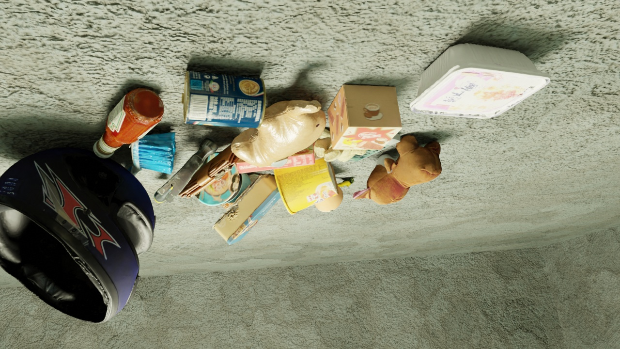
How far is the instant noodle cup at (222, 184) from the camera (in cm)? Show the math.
Opposite edges: (208, 205), (244, 174)
True size ≈ 10.6 cm
Apparent size = √((244 - 208)² + (205 - 174)²) = 48 px
Focal length ≈ 440 px
Distance from the camera = focal length × true size / apparent size = 440 × 10.6 / 48 = 97.2 cm
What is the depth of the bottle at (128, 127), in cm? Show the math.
Opposite edges: (95, 153), (157, 94)
True size ≈ 14.0 cm
Apparent size = √((157 - 95)² + (153 - 94)²) = 86 px
Distance from the camera = focal length × true size / apparent size = 440 × 14.0 / 86 = 71.6 cm
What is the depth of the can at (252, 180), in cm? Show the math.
Opposite edges: (254, 173), (224, 208)
True size ≈ 11.8 cm
Apparent size = √((254 - 224)² + (208 - 173)²) = 46 px
Distance from the camera = focal length × true size / apparent size = 440 × 11.8 / 46 = 112.9 cm
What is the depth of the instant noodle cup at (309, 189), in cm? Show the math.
Opposite edges: (279, 192), (335, 178)
True size ≈ 12.4 cm
Apparent size = √((335 - 279)² + (192 - 178)²) = 58 px
Distance from the camera = focal length × true size / apparent size = 440 × 12.4 / 58 = 94.1 cm
